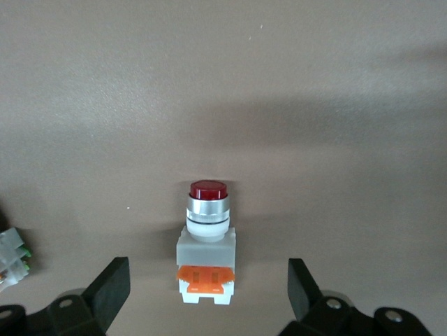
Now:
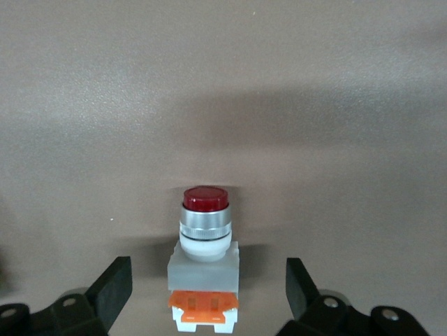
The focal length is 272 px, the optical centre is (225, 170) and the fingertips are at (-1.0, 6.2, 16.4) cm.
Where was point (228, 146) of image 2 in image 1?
[228, 147]
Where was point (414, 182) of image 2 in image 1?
[383, 179]
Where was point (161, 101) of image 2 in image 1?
[172, 109]
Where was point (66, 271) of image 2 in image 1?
[88, 252]
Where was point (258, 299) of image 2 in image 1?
[253, 278]
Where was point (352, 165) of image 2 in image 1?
[331, 164]
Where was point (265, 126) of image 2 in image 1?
[258, 130]
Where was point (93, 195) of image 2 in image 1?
[113, 187]
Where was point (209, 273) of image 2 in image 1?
[210, 251]
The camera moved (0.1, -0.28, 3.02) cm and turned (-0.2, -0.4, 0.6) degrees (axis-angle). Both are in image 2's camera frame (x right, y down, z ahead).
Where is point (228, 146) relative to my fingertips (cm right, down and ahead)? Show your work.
Same point in image 1: (228, 147)
Lens distortion: small
Without the rotation = (228, 147) rotated by (0.2, 0.4, -0.6) degrees = (230, 146)
Disparity in x = 230 − 228 = 2 px, too small to triangulate
Depth by eye ≈ 15.3 cm
Right of the camera = (x − centre x) × depth ÷ focal length = (228 − 225) × 15.3 ÷ 272 = 0.2 cm
Down from the camera = (y − centre y) × depth ÷ focal length = (146 − 170) × 15.3 ÷ 272 = -1.4 cm
From the fingertips = (right, down, depth) − fingertips = (0.2, -1.4, 15.3) − (-1.0, 6.2, 16.4) = (1.2, -7.6, -1.1) cm
Would closing now pinch that exact spot? no
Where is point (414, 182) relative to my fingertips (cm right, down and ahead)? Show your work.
Same point in image 1: (383, 179)
Lens distortion: small
Without the rotation = (383, 179) rotated by (0.2, 0.4, -0.6) degrees = (386, 176)
Disparity in x = 386 − 414 = -28 px
Pixels from centre = 386 − 225 = 161 px
Depth = (focal length × move right − pixels from centre × move ahead) ÷ disparity = (272 × 0.1 − 161 × 3.02) ÷ (-28) = (27.2 − 486.22) ÷ (-28) = -459.02 ÷ (-28) = 16.4 cm
Right of the camera = (x − centre x) × depth ÷ focal length = (414 − 225) × 16.4 ÷ 272 = 11.4 cm
Down from the camera = (y − centre y) × depth ÷ focal length = (182 − 170) × 16.4 ÷ 272 = 0.7 cm
From the fingertips = (right, down, depth) − fingertips = (11.4, 0.7, 16.4) − (-1.0, 6.2, 16.4) = (12.4, -5.5, 0.0) cm
Would closing now pinch that exact spot? no
